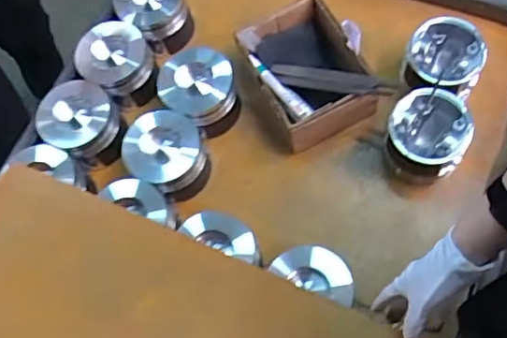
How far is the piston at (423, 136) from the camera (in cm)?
83.0
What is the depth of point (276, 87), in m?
0.915
